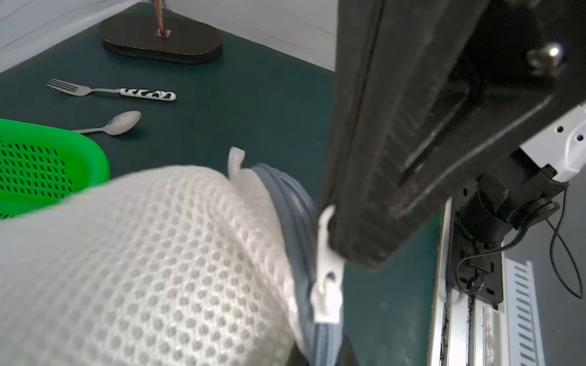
**Given 20 cm, is point x=505, y=230 nearer the camera than that? (yes/no)**
No.

**Is point x=460, y=288 in excess of 70 cm from the lens? (yes/no)**
No.

**the depth at point x=521, y=267 (centimeters)?**
40.2

**Which of these two is further from the camera: point x=97, y=126, point x=399, y=298?**
point x=97, y=126

**How far is point x=583, y=364 from where the picture was taken (centimeters)?**
33.5

**From the camera's point of view, is point x=190, y=3 more than 40 cm away? (yes/no)**
Yes.

